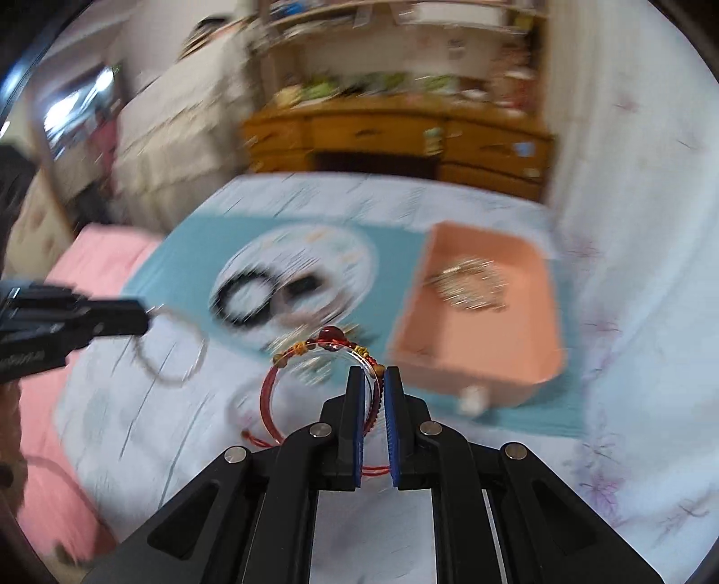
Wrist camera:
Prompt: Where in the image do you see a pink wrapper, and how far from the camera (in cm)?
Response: Pink wrapper not visible

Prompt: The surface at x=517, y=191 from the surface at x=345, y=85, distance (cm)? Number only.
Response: 105.1

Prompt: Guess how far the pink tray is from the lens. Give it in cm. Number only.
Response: 21.6

